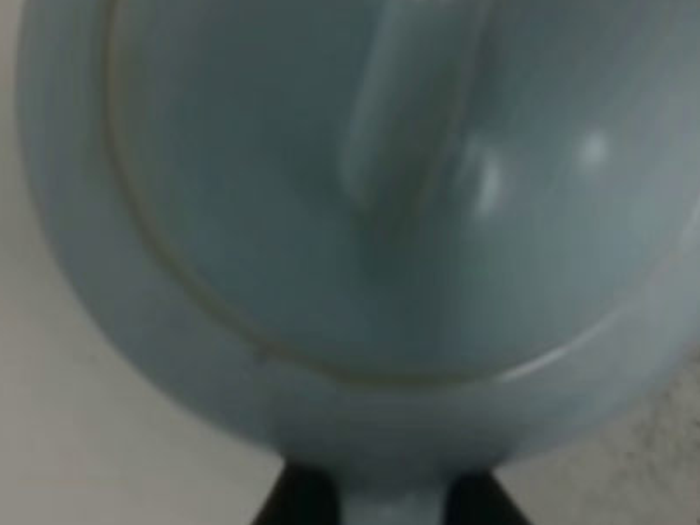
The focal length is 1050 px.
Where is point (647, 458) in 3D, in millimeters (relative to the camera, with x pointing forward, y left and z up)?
(247, -68, -45)

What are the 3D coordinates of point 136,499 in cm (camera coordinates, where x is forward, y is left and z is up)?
(31.9, 6.3, -7.0)

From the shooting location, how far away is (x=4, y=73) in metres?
0.293

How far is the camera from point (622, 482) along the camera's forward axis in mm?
252

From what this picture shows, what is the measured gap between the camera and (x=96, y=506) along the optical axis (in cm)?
32.7

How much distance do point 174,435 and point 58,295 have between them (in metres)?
0.053

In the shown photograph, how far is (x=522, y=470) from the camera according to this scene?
0.262 m

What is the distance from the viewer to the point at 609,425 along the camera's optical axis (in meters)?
0.245

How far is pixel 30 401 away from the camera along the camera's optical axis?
324 millimetres

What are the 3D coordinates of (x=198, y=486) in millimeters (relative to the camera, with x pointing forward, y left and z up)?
(306, 43, -64)

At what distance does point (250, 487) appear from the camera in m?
0.298

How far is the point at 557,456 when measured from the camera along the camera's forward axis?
257mm

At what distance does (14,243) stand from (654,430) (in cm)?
18.4

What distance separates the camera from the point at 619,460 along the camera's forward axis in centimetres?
25.0
